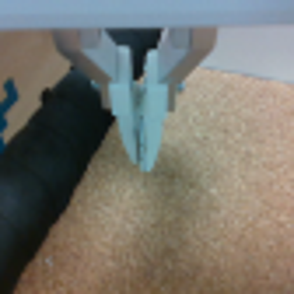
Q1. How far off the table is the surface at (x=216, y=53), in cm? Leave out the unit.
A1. 1.7

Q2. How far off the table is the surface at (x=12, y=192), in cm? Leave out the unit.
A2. 5.6

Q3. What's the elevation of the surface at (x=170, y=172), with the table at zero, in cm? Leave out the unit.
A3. 0.0

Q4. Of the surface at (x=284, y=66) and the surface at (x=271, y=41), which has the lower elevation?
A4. surface at (x=284, y=66)

